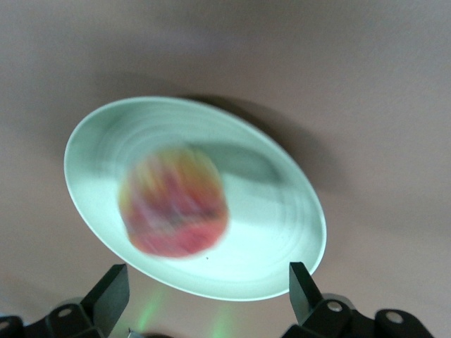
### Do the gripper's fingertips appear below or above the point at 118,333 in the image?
above

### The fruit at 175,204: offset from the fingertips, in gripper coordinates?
2.8 cm to the left; 2.8 cm up; 4.8 cm forward

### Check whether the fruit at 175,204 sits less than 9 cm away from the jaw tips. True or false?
true

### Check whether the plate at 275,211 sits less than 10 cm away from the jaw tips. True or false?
true

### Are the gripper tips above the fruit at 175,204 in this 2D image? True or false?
false

